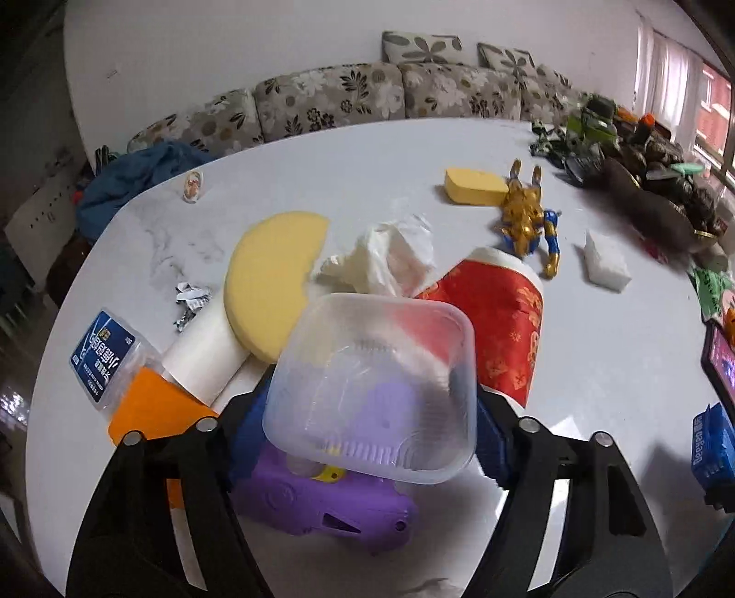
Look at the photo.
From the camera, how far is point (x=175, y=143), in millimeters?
~892 mm

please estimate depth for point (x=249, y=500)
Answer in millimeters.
~80 mm

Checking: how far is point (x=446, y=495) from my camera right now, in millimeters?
~87 mm

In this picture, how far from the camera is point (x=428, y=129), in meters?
~0.403 m

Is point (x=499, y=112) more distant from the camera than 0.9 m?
yep

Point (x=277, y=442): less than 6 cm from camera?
nope

